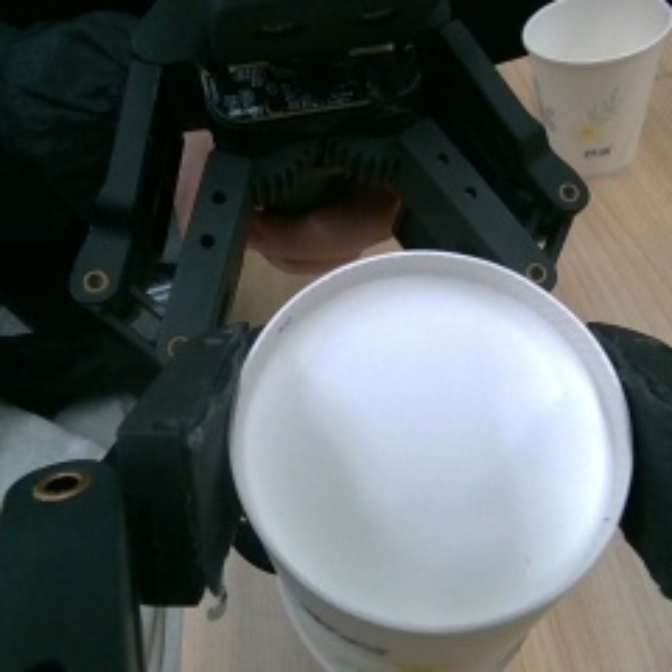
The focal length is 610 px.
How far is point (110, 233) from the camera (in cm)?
12.9
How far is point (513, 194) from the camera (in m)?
0.145
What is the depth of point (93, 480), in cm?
6.8
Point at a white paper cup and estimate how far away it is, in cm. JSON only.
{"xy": [429, 441], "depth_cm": 8.1}
